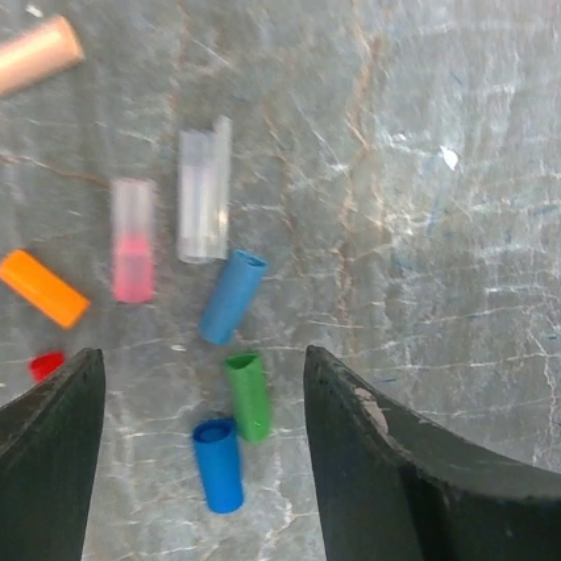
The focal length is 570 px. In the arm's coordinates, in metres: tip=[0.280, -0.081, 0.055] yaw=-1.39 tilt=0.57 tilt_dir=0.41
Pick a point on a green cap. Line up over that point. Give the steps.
Green cap: pixel (241, 365)
Where the gripper would land: (220, 309)
Offset right in the picture ~ 0.007 m
Offset up in the picture ~ -0.022 m
Picture right, in the arm's axes = (cos(yaw), sin(yaw)) = (cos(-1.39), sin(-1.39)) = (0.180, -0.984)
Picture up, in the arm's axes = (-sin(yaw), cos(yaw)) = (0.984, 0.180)
Move = offset right * picture right + offset up * picture up = 0.007 * (0.180, -0.984) + (-0.022) * (0.984, 0.180) = (-0.020, -0.011) m
Target = tip + move = (0.280, -0.081) + (-0.020, -0.011) = (0.260, -0.092) m
Distance to move = sqrt((-0.020)**2 + (-0.011)**2) = 0.023 m
Lined up to begin with (within 0.02 m)? 0.023 >= 0.02, so no
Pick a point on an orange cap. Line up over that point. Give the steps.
Orange cap: pixel (21, 270)
Where the gripper would land: (220, 309)
Offset right in the picture ~ -0.066 m
Offset up in the picture ~ 0.011 m
Picture right, in the arm's axes = (cos(yaw), sin(yaw)) = (cos(-1.39), sin(-1.39)) = (0.180, -0.984)
Picture up, in the arm's axes = (-sin(yaw), cos(yaw)) = (0.984, 0.180)
Move = offset right * picture right + offset up * picture up = -0.066 * (0.180, -0.984) + 0.011 * (0.984, 0.180) = (-0.001, 0.067) m
Target = tip + move = (0.280, -0.081) + (-0.001, 0.067) = (0.279, -0.014) m
Distance to move = sqrt((-0.001)**2 + 0.067**2) = 0.067 m
Lined up to begin with (within 0.02 m)? 0.067 >= 0.02, so no
